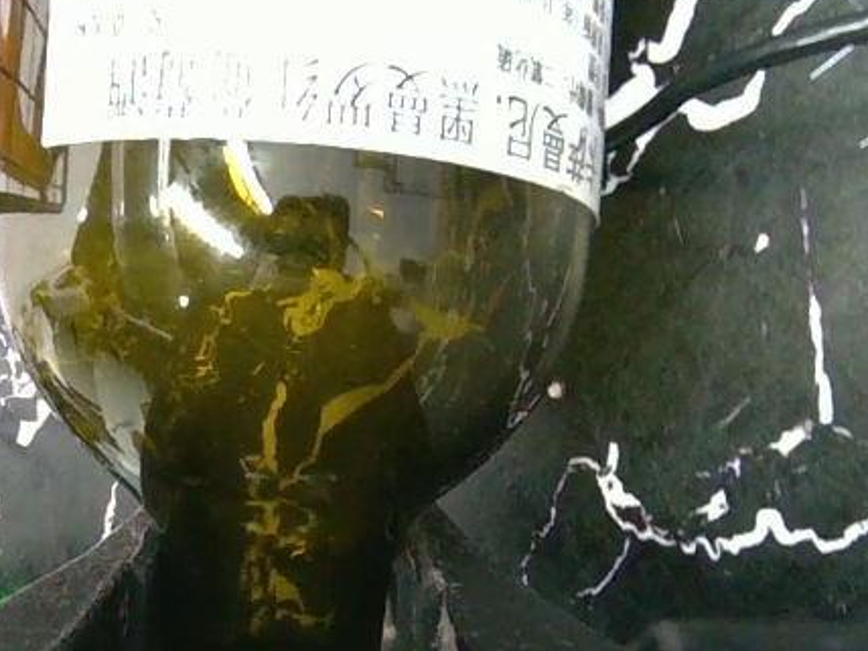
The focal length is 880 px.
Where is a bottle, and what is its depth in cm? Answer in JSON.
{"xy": [288, 291], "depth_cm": 8.6}
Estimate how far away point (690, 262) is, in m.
0.132
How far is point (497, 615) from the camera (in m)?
0.089
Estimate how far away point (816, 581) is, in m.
0.121
